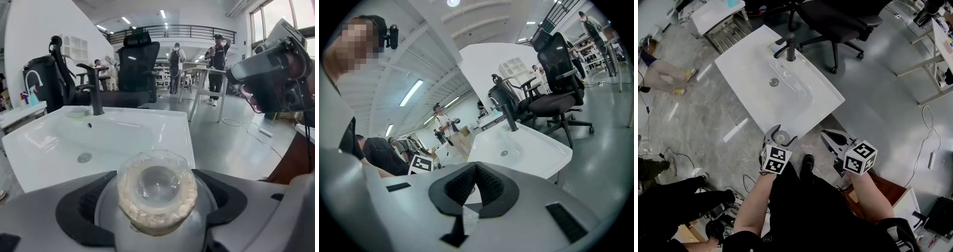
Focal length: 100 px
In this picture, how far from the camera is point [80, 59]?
The camera is separated from point [80, 59] by 7.1 ft.

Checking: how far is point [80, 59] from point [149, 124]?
The real-world distance between point [80, 59] and point [149, 124] is approximately 11.4 ft.

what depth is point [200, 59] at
From where the picture was taken, point [200, 59] is about 15.2 ft away.

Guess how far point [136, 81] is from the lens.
Judging by eye, point [136, 81] is 3.6 ft from the camera.

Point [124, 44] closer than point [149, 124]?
No

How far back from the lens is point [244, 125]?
In camera coordinates, point [244, 125] has a depth of 4.5 ft.

